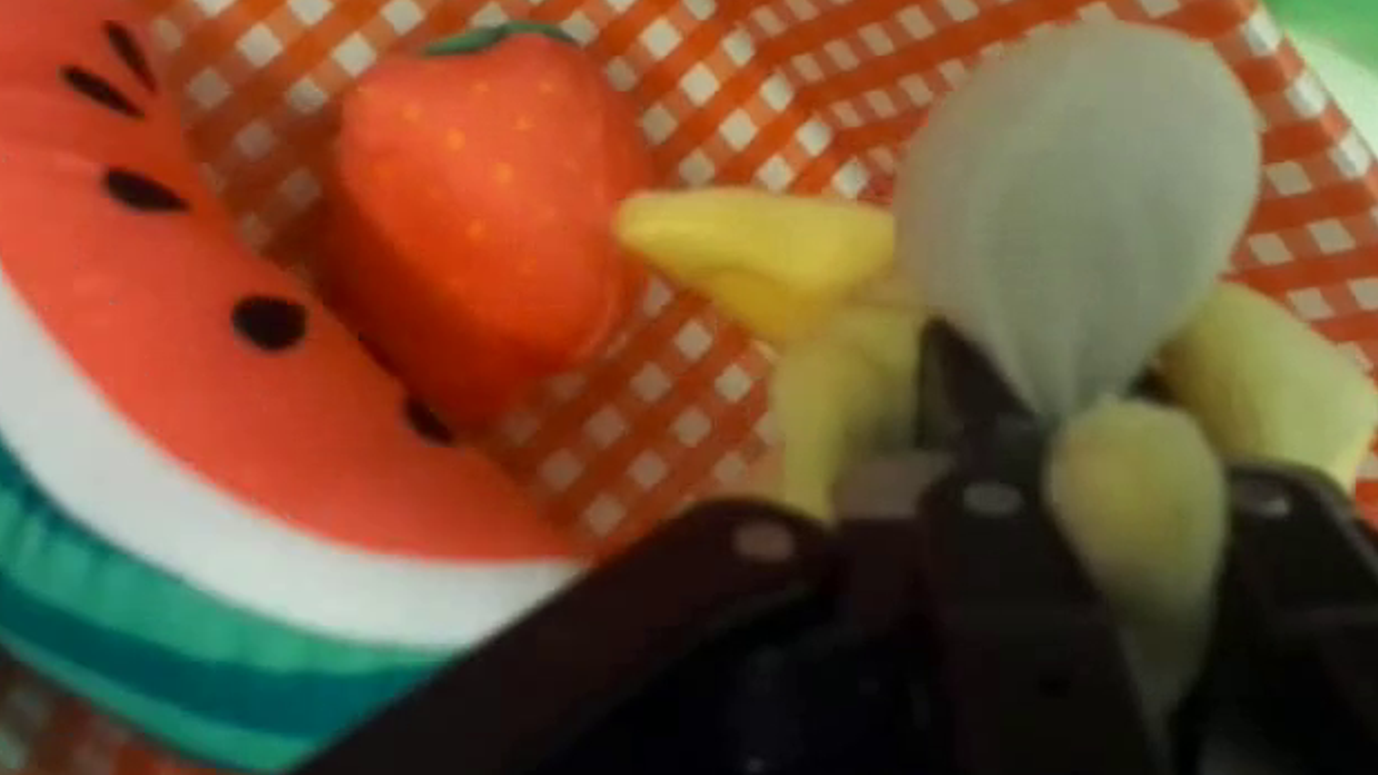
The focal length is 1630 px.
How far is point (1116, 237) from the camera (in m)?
0.159
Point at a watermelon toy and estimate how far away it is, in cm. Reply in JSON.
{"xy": [214, 524], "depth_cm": 17.4}
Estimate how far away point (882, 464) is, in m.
0.153
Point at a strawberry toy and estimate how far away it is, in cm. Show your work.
Position in the image: (493, 145)
Opposite edges: (388, 58), (581, 363)
Span in pixels = √((581 - 388)² + (363 - 58)²) = 361 px
Real span ≈ 5.1 cm
Depth = focal length · real span / span in pixels = 1630 · 5.1 / 361 = 23.0 cm
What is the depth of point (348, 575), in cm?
17.4
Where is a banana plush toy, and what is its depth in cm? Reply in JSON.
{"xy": [1076, 190], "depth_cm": 16.2}
